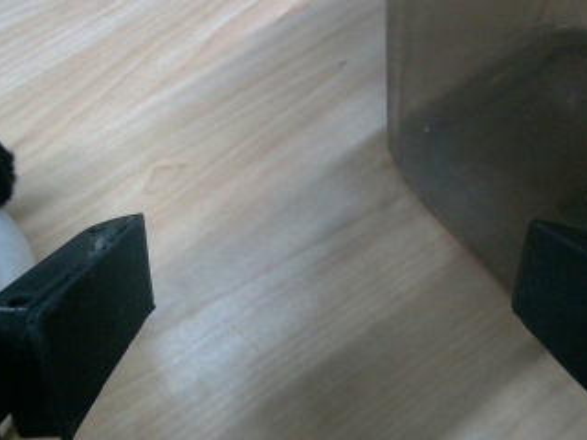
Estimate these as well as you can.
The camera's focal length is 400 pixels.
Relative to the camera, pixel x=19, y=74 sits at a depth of 8.6in.
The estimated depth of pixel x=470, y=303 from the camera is 5.5in.
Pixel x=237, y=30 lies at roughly 8.4in from the camera.
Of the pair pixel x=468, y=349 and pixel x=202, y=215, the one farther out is pixel x=202, y=215.
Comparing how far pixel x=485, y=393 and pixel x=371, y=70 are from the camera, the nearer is pixel x=485, y=393.
